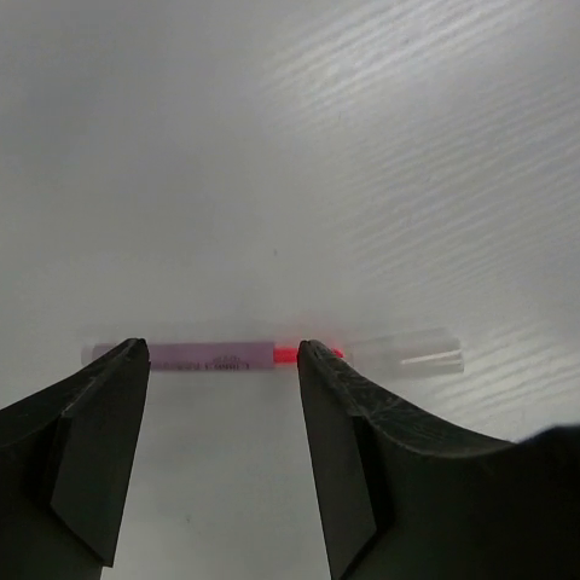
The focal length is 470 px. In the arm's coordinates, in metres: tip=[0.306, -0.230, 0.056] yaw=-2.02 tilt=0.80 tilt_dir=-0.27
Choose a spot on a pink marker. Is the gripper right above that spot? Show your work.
Pink marker: pixel (210, 355)
Where the gripper would land: (240, 327)
Offset right in the image ≈ -0.011 m
Offset up in the image ≈ -0.011 m
Image right, in the arm's axes = (cos(yaw), sin(yaw)) = (cos(-2.02), sin(-2.02)) = (-0.434, -0.901)
Image up, in the arm's axes = (-sin(yaw), cos(yaw)) = (0.901, -0.434)
Move = offset right · image right + offset up · image up = -0.011 · (-0.434, -0.901) + (-0.011) · (0.901, -0.434) = (-0.005, 0.015) m
Target = tip + move = (0.306, -0.230) + (-0.005, 0.015) = (0.301, -0.215) m
Distance to move = √((-0.005)² + 0.015²) = 0.016 m
Lined up (within 0.02 m)? 0.016 < 0.02, so yes
